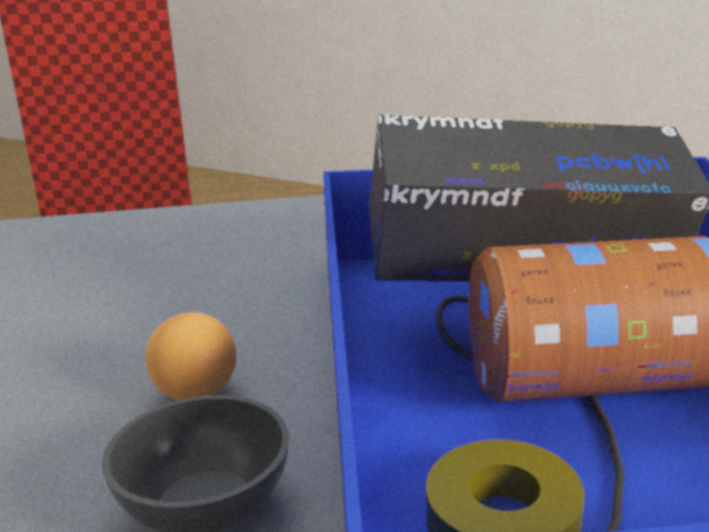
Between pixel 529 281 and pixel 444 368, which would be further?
pixel 444 368

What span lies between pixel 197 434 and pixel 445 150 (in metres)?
0.20

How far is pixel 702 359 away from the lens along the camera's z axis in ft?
1.36

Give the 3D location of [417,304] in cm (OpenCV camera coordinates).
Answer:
(4.4, 2.7, 57.0)

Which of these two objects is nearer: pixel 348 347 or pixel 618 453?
pixel 618 453

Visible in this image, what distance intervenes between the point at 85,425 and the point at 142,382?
47mm

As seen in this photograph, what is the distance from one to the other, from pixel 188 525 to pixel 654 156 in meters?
0.33

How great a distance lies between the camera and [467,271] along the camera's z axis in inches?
19.14

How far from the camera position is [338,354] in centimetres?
37.0

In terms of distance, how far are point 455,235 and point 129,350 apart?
8.74 inches

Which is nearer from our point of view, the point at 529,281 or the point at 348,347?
the point at 529,281

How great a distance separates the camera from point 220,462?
0.41m

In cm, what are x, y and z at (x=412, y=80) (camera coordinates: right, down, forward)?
(20.5, -64.9, 287.3)

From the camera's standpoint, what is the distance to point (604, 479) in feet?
1.29

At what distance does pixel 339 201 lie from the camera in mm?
623

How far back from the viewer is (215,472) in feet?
1.35

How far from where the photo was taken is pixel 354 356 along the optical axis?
50.8 cm
